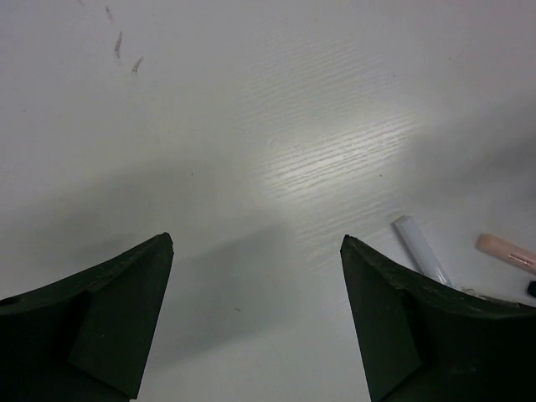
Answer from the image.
What's the distance from the claw tips to the peach stick at (505, 252), in m? Answer in a sentence. -> The peach stick at (505, 252) is located 0.213 m from the end effector's fingertips.
